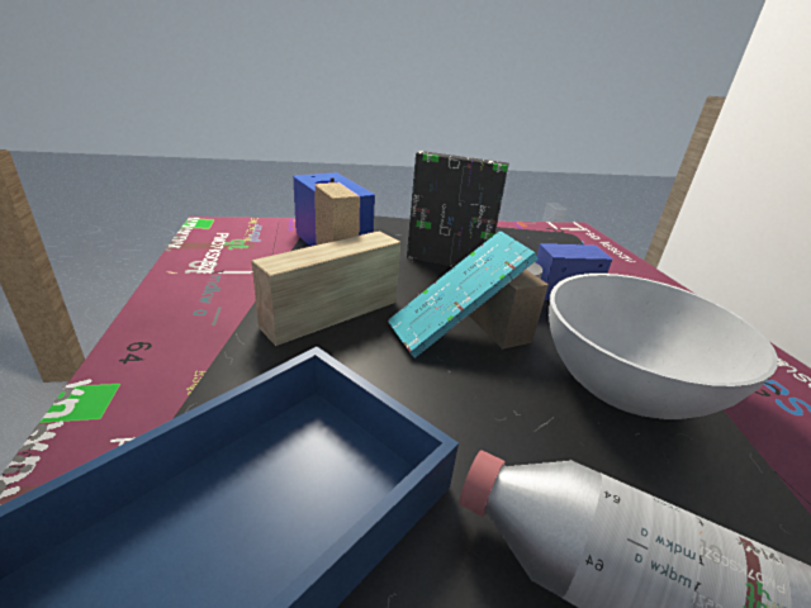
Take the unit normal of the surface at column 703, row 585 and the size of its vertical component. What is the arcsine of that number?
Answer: 55 degrees
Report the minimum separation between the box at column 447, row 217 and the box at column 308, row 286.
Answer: 0.094 metres
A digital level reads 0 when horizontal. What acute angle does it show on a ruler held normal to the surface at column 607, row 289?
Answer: 13 degrees
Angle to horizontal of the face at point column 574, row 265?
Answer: 89 degrees
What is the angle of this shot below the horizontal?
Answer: 30 degrees
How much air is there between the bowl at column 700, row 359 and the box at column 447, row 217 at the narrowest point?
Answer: 0.135 metres
